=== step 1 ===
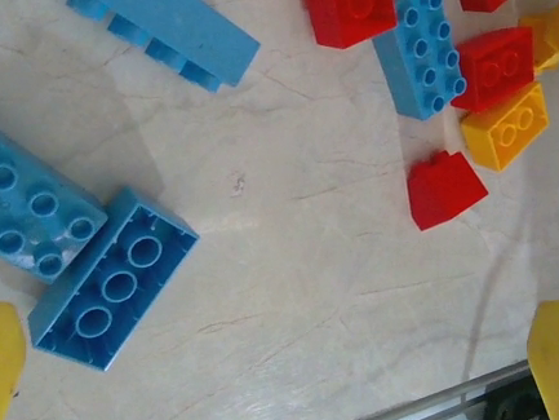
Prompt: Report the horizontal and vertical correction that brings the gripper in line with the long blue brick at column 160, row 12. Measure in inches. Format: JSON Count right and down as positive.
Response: {"right_in": -1.4, "down_in": -1.4}

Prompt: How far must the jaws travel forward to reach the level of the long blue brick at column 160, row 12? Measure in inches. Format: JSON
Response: {"value_in": 3.8}

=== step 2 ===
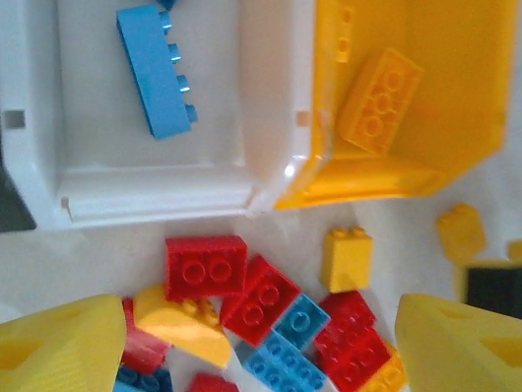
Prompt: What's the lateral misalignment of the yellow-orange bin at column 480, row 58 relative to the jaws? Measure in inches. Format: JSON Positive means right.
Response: {"right_in": 4.9}

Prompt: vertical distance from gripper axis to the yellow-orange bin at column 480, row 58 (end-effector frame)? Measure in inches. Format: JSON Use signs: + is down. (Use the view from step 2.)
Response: {"down_in": -1.3}

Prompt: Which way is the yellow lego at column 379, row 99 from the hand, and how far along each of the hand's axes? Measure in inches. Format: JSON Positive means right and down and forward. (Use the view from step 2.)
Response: {"right_in": 3.1, "down_in": -0.1, "forward_in": 6.9}

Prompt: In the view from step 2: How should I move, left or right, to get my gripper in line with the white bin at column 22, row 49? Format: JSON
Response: {"value": "left"}

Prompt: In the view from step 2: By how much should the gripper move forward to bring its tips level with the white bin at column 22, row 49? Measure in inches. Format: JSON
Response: {"value_in": 2.7}

